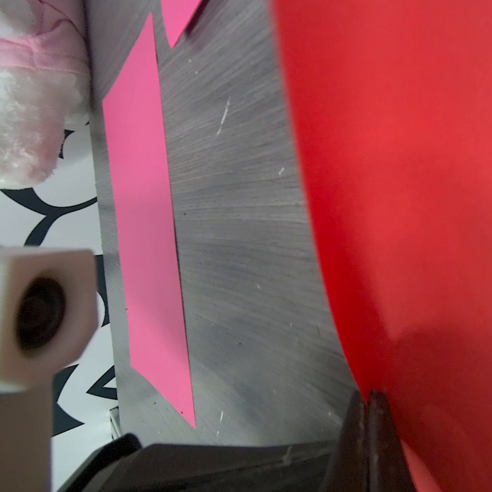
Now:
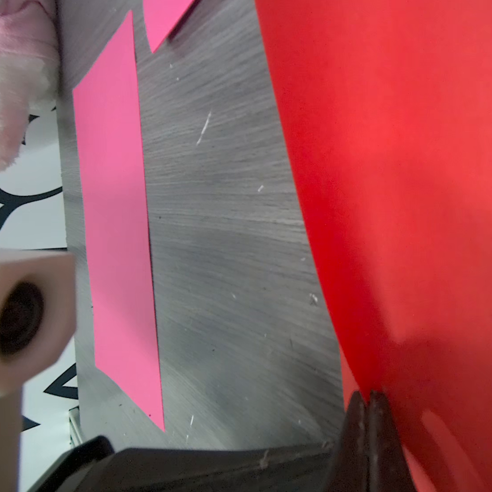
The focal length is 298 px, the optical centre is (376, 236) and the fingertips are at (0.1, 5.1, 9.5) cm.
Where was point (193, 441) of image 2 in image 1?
[223, 437]
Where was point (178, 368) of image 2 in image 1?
[207, 364]
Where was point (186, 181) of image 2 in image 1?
[207, 174]
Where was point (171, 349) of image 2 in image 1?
[200, 346]
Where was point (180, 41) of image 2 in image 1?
[197, 34]
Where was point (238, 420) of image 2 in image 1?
[267, 414]
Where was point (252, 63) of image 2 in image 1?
[268, 42]
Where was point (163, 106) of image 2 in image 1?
[184, 102]
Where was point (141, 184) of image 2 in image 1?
[166, 183]
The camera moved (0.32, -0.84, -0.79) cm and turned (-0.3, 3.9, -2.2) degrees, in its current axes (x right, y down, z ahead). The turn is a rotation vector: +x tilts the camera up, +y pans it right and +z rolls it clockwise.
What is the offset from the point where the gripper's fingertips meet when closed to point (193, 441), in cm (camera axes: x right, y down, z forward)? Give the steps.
In image 1: (223, 437)
Lens distortion: small
With the camera's turn undone = (223, 437) rotated by (0.3, -3.9, 2.2) degrees = (189, 436)
Disparity in y = 436 - 441 = -5 px, too small to triangulate
Depth by eye ~ 19.6 cm
Right of the camera ~ -12.0 cm
Down from the camera ~ 12.6 cm
Offset = (right, down, depth) - fingertips = (-12.0, 12.6, 19.6) - (0.1, 5.1, 9.5) = (-12.1, 7.5, 10.1) cm
Between the fingers? no
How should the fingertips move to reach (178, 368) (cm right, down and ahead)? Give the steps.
In image 1: (207, 364)
Lens distortion: small
With the camera's turn undone = (207, 364) rotated by (0.3, -3.9, 2.2) degrees = (174, 360)
Disparity in y = 360 - 368 = -8 px, too small to triangulate
Depth by eye ~ 20.4 cm
Right of the camera ~ -13.6 cm
Down from the camera ~ 8.4 cm
Offset = (right, down, depth) - fingertips = (-13.6, 8.4, 20.4) - (0.1, 5.1, 9.5) = (-13.7, 3.3, 10.9) cm
Between the fingers? no
